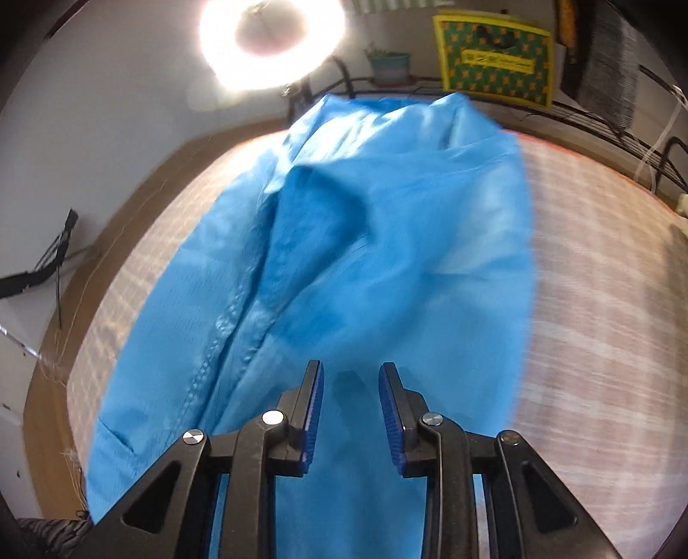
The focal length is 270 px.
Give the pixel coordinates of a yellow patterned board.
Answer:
(494, 59)

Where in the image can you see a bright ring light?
(270, 38)

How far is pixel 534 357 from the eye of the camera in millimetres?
116

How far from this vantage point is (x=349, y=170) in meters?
0.167

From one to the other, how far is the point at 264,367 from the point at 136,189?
256.0cm

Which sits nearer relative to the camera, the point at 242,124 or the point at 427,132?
the point at 427,132

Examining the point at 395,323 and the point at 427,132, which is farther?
the point at 427,132

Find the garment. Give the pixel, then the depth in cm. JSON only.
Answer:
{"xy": [366, 257], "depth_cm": 15.5}

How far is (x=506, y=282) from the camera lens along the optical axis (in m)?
0.132

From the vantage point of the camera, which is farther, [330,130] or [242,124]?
[242,124]

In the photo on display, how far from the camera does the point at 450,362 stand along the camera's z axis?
12.0 cm

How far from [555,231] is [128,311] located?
1.493 ft

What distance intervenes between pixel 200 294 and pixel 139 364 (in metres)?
0.090

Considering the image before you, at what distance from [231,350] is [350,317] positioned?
0.080m

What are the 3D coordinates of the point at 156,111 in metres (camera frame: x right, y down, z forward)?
(-1.654, -1.652, 1.456)

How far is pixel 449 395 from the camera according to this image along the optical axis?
0.367ft

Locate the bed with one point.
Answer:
(602,301)

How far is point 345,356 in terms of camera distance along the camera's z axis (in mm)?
137

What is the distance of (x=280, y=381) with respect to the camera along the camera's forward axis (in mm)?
138

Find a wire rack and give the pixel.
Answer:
(625, 140)

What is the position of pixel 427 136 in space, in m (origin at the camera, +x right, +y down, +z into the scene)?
(0.084, -0.163, 0.222)

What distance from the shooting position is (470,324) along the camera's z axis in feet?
0.415

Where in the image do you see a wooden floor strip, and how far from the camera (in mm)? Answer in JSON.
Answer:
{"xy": [125, 214], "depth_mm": 1446}
